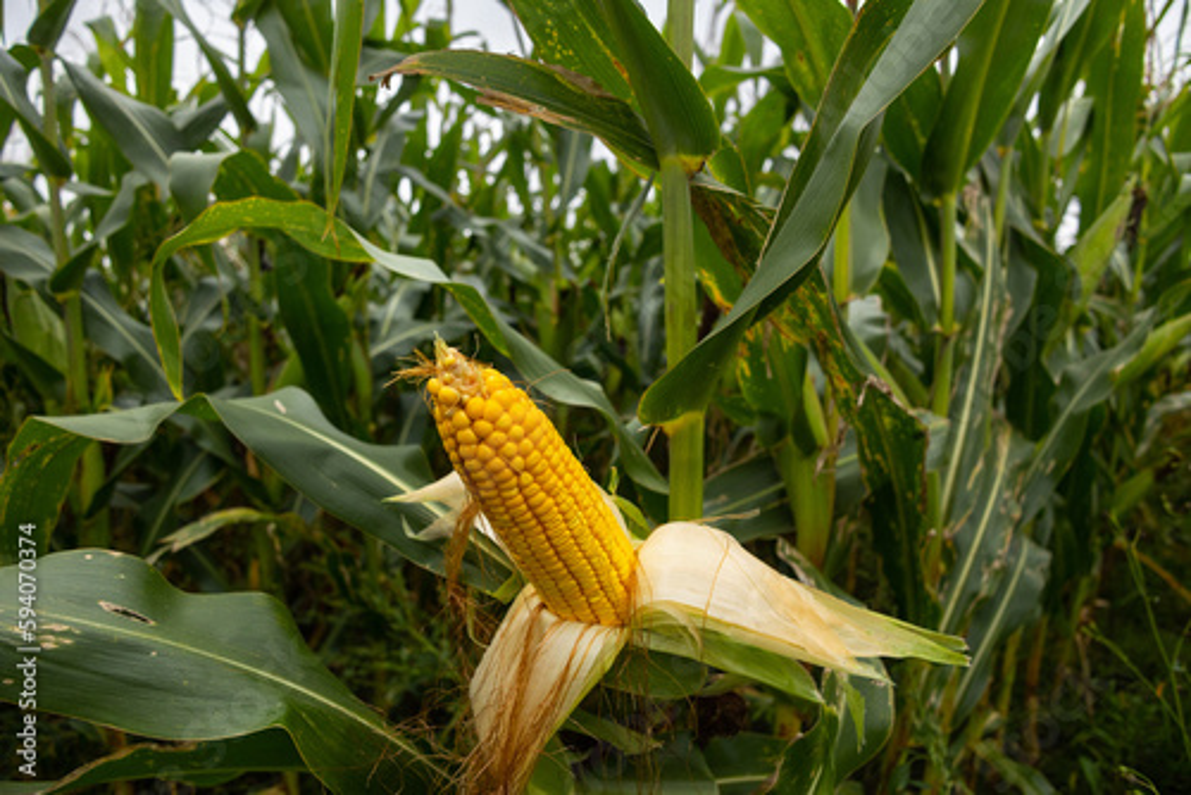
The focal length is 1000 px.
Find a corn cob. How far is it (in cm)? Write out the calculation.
Pixel: (532, 491)
Endpoints: (437, 343), (622, 624)
Size in the image = sqrt((622 - 437)^2 + (624 - 343)^2) = 336 px
Physical size ≈ 17.8 cm
Depth = focal length * physical size / size in the image = 1000 * 17.8 / 336 = 53.0 cm
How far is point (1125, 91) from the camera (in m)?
0.985
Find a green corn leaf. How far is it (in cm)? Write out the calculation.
Pixel: (398, 265)
Endpoints: (203, 213), (665, 484)
Size in the image = sqrt((665 - 203)^2 + (484 - 213)^2) = 536 px
Physical size ≈ 36.7 cm
Depth = focal length * physical size / size in the image = 1000 * 36.7 / 536 = 68.5 cm
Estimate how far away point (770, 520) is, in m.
0.850
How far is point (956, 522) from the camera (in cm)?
84.2
